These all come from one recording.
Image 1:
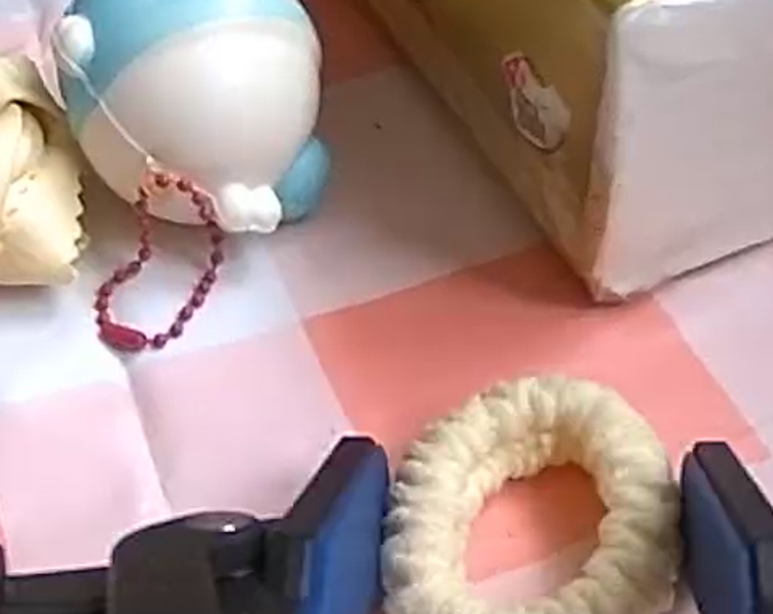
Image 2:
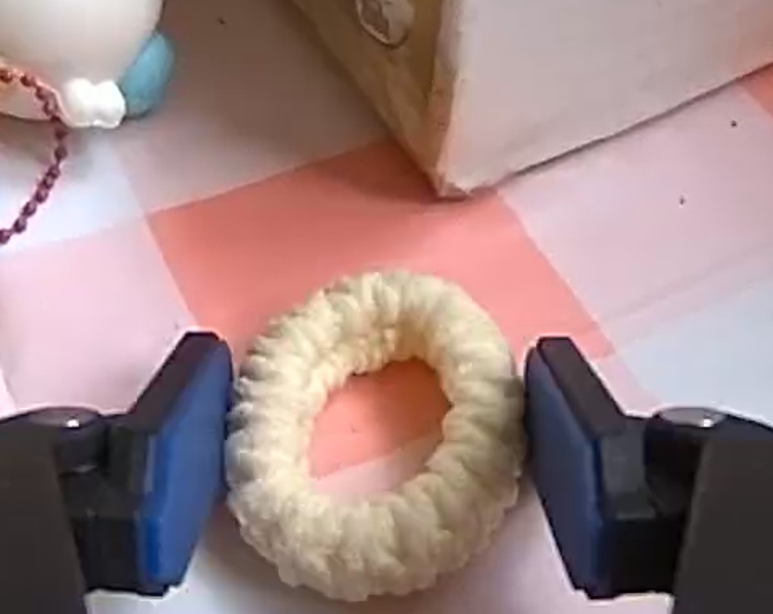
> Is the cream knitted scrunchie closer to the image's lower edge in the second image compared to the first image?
No
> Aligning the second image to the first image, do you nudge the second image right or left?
Right
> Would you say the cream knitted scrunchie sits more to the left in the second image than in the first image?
Yes
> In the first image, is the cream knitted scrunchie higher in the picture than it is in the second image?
No
